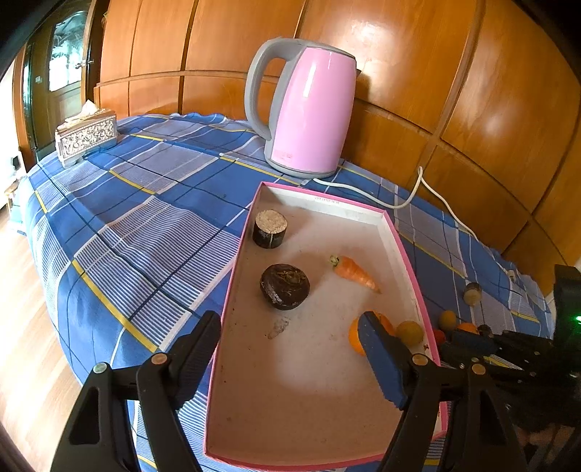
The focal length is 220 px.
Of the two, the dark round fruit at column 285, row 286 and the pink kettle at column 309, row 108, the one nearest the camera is the dark round fruit.
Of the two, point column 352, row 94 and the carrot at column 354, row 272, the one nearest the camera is the carrot at column 354, row 272.
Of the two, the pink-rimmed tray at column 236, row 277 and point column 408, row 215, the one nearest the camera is the pink-rimmed tray at column 236, row 277.
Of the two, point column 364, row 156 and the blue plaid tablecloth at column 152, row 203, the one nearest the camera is the blue plaid tablecloth at column 152, row 203.
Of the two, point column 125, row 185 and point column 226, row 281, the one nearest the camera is point column 226, row 281.
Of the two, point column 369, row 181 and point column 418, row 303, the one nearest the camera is point column 418, row 303.
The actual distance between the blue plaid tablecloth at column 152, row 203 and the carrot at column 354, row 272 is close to 276 mm.
